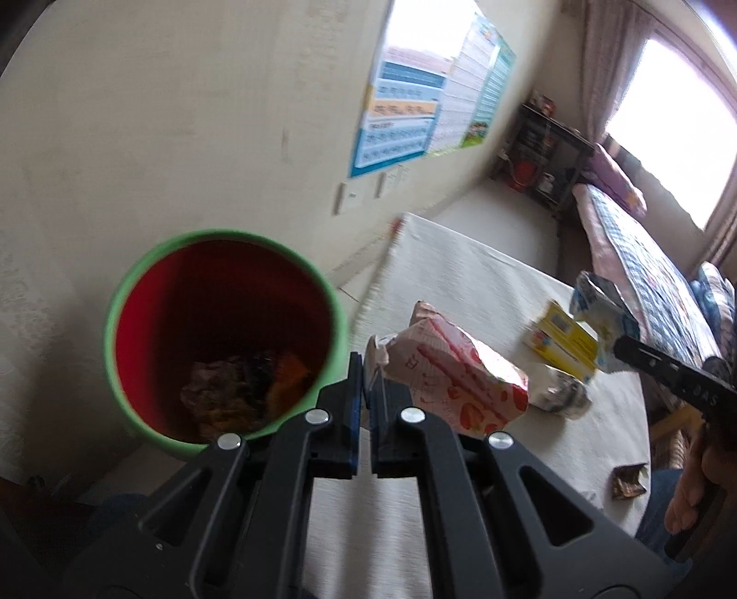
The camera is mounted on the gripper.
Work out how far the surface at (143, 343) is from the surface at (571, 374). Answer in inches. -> It's about 20.3 inches.
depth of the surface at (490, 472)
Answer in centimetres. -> Close to 5.8 centimetres.
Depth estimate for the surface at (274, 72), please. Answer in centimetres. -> About 29.3 centimetres.
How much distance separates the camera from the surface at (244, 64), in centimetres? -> I'd estimate 24.9 centimetres.
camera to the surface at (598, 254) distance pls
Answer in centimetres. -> I'd estimate 76.6 centimetres.
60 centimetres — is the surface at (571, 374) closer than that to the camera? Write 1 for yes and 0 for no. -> 1
